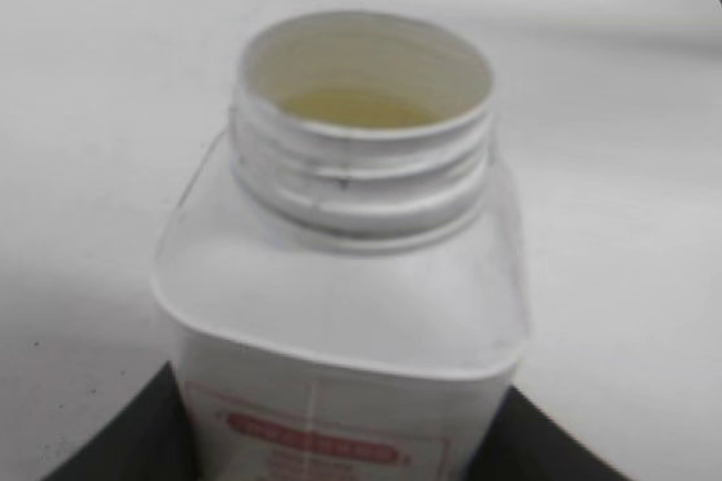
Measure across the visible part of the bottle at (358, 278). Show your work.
Actual size ≈ 12.1 cm
Endpoints: (154, 278), (522, 278)
Size in the image = 522 - 154 = 368 px
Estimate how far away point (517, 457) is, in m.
0.085
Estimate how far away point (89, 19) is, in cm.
32.8
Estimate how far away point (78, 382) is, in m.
0.174
